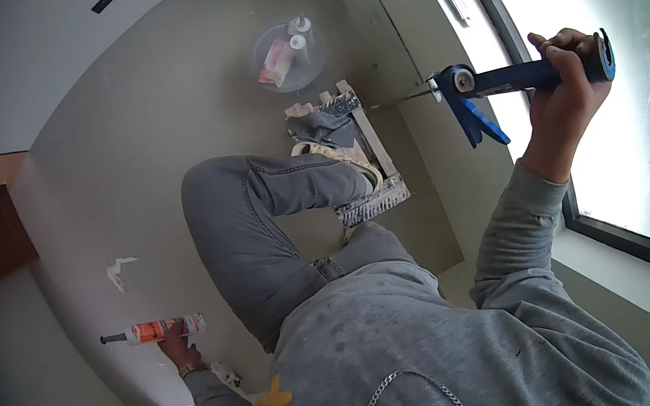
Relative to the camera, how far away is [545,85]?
23.0cm

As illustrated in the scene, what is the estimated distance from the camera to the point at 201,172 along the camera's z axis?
507 mm

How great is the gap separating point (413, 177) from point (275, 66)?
92.7cm

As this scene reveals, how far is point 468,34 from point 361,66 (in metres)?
0.762

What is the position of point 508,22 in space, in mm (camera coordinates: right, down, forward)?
(425, -427, 473)

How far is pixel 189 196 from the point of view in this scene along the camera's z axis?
0.509 m

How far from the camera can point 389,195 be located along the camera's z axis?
924mm

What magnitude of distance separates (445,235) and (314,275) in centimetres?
116.7

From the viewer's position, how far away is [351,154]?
0.901 metres

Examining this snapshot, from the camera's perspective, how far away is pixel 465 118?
15.57 inches

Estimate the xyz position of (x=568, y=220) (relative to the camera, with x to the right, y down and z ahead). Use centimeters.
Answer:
(68.4, 6.8, 59.6)

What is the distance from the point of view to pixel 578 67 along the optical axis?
0.150 meters

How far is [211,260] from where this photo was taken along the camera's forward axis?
1.624ft

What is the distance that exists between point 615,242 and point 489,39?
23.97 inches

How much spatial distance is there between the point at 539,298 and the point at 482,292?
0.358ft

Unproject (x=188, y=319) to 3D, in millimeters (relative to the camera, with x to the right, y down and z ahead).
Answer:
(-349, 295, 621)

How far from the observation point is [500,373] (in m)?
0.159
